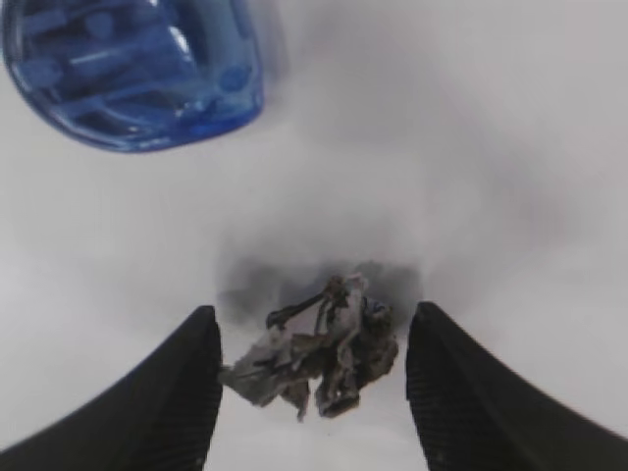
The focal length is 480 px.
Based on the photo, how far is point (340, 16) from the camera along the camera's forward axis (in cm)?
9.2

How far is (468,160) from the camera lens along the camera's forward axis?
0.10m

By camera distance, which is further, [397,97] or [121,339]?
[121,339]

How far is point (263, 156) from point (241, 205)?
0.01 metres

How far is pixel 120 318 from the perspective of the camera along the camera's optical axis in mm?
129

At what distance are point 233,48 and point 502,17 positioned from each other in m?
0.05

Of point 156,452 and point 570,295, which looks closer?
point 156,452

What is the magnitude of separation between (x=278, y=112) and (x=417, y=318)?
5.5cm

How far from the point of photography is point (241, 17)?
0.268ft

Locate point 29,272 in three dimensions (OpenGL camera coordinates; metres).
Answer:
(-0.073, -0.014, -0.123)

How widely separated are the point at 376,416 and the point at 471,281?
53mm

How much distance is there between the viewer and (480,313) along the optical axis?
0.12m

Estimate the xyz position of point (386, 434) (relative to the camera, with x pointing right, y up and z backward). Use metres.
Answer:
(0.021, -0.065, -0.146)

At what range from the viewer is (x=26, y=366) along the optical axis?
13.9 centimetres

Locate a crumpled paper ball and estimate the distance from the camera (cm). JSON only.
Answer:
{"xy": [314, 363], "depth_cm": 10.8}

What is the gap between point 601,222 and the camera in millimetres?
110

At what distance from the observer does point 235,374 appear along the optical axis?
0.354 feet

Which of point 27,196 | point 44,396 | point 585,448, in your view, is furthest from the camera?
point 44,396
